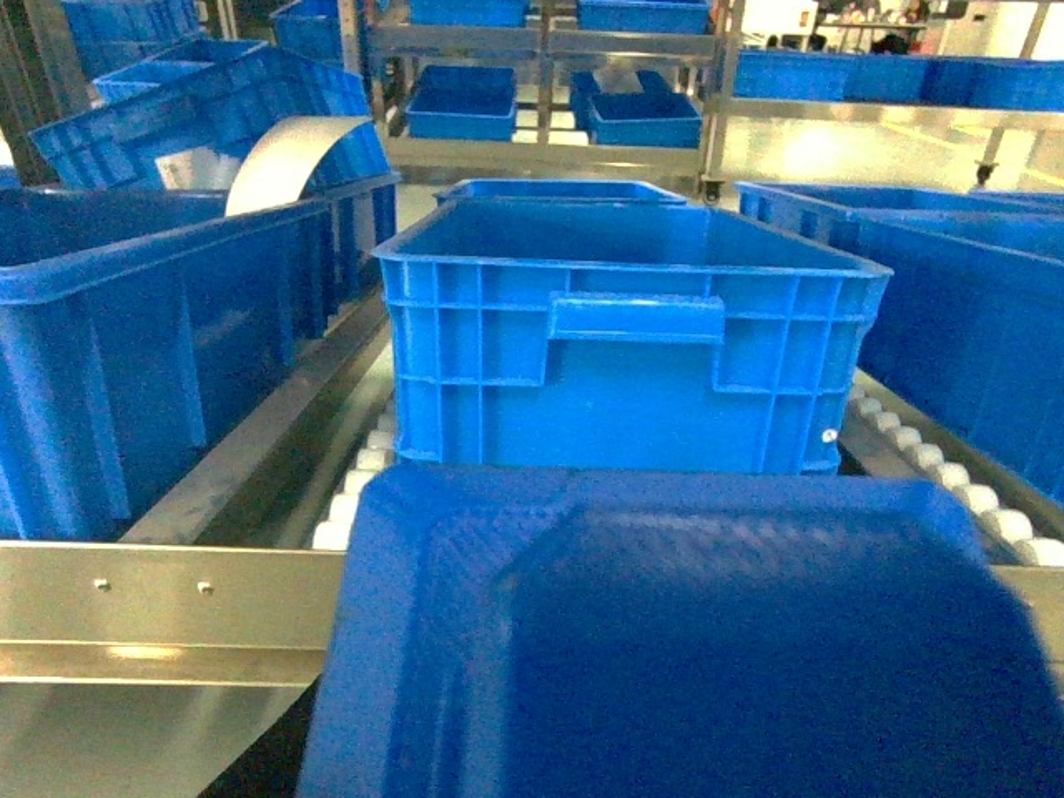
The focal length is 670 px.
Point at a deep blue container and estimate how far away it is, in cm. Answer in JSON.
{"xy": [577, 333], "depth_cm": 39.8}
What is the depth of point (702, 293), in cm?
40.5
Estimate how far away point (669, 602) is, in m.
0.063
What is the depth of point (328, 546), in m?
0.417
